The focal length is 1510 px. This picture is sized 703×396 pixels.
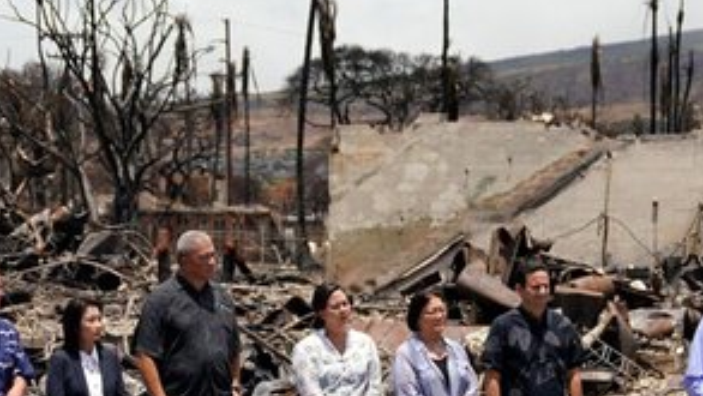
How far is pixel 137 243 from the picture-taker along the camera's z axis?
83.0ft

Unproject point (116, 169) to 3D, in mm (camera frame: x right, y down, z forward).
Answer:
(-5696, -691, 36803)

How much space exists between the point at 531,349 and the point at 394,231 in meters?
19.4

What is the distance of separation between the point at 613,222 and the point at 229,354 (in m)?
19.0

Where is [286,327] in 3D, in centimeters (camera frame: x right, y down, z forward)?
(-72, 145, 1678)

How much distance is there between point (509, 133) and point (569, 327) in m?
19.3

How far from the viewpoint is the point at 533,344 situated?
25.5 ft

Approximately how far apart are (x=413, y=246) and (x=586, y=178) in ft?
10.9

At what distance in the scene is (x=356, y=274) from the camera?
27.5 metres

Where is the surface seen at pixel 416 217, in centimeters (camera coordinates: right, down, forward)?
(117, 35, 2710)

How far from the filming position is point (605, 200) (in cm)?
2647

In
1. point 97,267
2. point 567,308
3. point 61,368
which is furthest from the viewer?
point 97,267

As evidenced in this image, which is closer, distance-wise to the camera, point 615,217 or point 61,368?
point 61,368

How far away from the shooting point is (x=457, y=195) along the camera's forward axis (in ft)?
88.7

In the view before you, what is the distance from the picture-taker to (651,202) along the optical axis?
26301mm

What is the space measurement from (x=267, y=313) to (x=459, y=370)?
10689 mm

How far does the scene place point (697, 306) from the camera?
66.7ft

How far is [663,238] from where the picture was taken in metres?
26.2

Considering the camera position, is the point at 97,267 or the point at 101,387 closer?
the point at 101,387

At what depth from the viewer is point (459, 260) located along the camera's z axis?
72.4 ft

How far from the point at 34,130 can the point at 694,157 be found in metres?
20.1

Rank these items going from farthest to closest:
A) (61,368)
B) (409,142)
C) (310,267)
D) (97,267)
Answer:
(310,267), (409,142), (97,267), (61,368)
